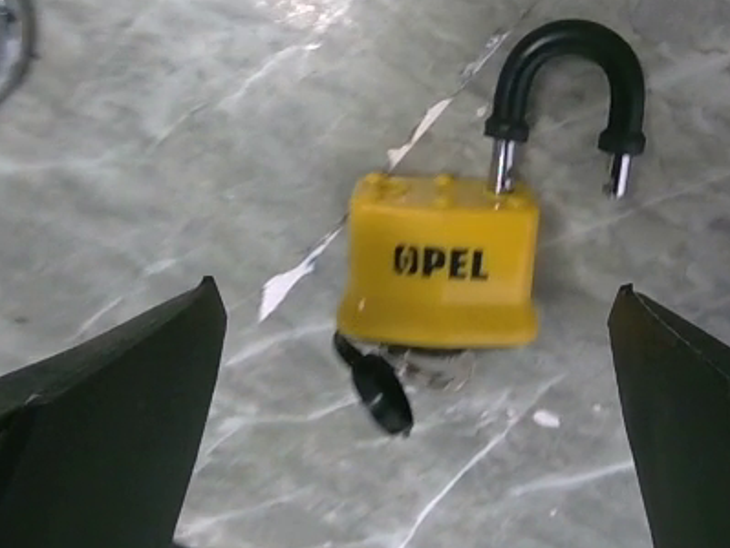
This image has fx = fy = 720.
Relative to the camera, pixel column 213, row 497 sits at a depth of 26 cm.
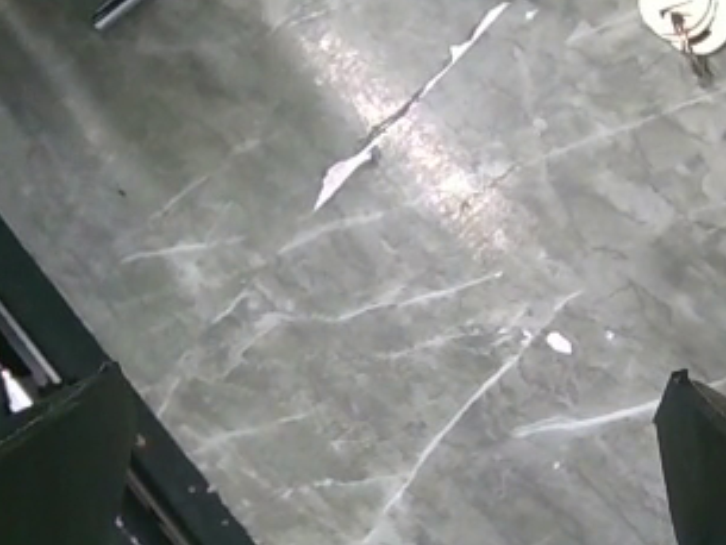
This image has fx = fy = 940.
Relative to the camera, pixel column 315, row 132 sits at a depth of 30 cm.
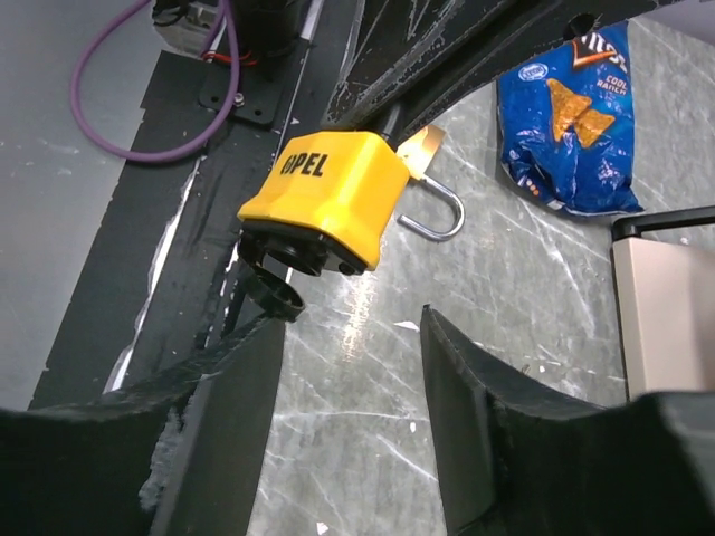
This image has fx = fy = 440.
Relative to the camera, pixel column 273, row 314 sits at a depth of 13 cm.
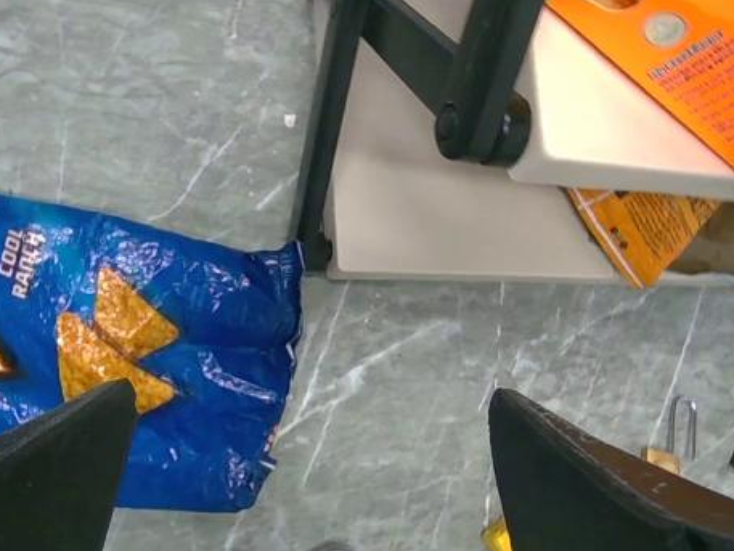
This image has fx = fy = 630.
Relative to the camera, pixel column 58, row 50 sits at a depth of 39 cm.
